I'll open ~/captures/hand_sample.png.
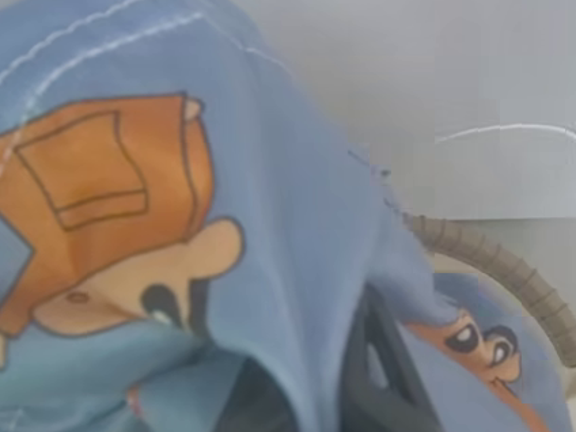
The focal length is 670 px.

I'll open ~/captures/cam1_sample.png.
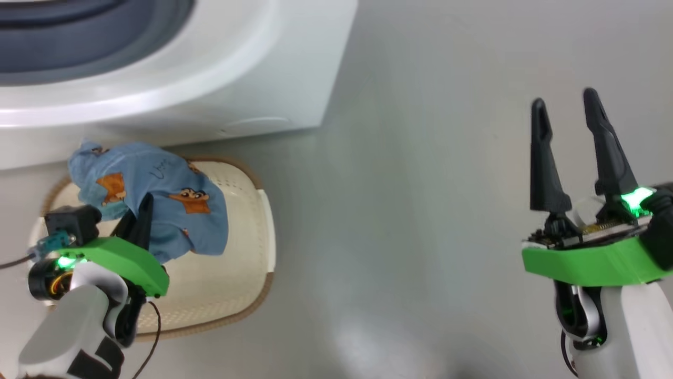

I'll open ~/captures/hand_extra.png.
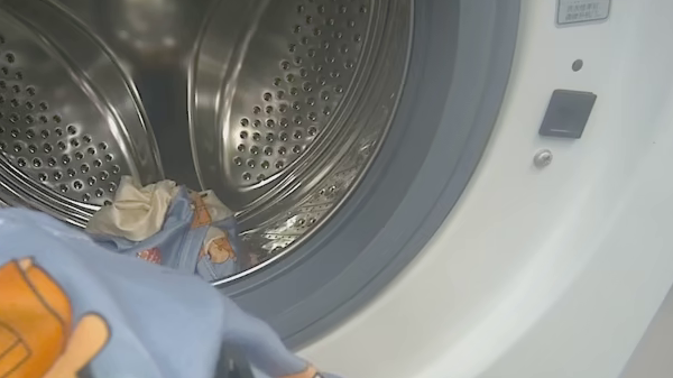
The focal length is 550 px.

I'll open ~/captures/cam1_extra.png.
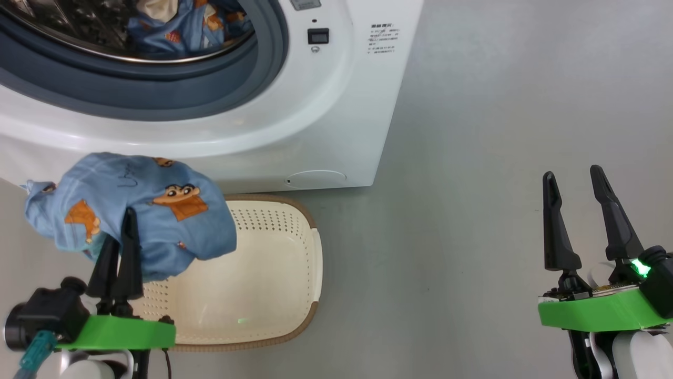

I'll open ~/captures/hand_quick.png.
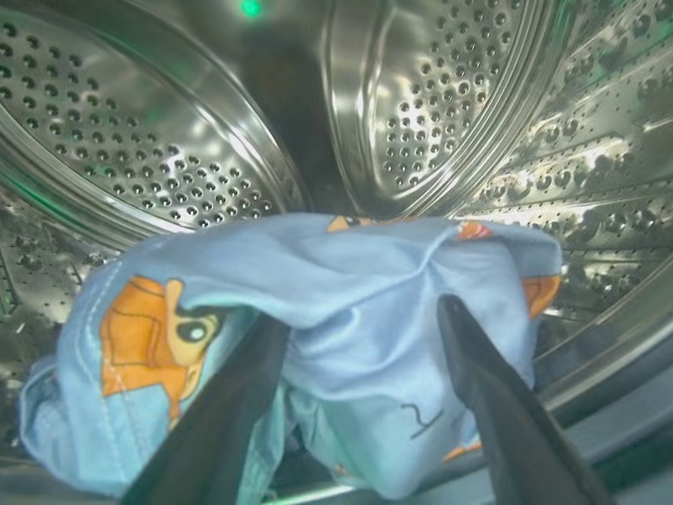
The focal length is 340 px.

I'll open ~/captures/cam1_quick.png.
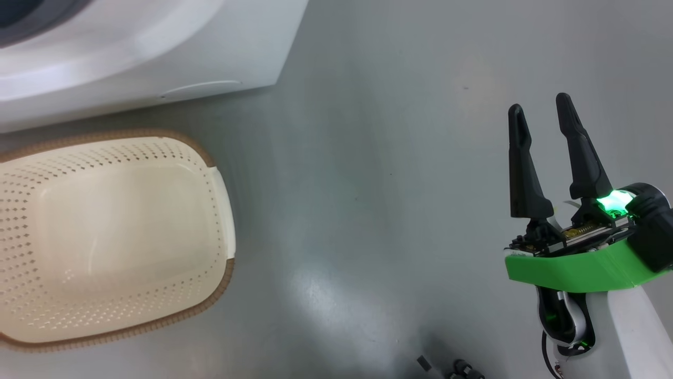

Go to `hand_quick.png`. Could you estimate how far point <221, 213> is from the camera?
36.7 cm
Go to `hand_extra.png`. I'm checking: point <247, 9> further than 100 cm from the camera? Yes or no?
no
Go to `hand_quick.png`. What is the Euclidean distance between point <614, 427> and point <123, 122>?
38.0 cm
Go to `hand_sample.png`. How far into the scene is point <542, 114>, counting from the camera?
28.1 cm
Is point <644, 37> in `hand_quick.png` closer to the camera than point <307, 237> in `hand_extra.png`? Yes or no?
yes
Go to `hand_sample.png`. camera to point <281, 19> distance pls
20.4 cm
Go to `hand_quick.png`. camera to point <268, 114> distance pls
30.6 cm
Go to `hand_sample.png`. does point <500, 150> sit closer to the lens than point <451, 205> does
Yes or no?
yes
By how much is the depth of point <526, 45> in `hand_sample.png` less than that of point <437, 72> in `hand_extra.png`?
5.8 cm
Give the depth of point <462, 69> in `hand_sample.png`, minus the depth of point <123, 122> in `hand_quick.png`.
-7.2 cm
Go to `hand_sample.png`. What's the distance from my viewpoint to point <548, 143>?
30.9 cm
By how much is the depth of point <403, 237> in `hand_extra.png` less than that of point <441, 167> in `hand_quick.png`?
6.6 cm
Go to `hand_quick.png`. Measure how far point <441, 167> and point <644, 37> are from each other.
19.2 cm
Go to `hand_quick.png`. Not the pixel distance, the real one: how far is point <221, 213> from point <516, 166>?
29.5 cm
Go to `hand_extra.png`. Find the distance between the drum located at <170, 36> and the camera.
57.0 cm
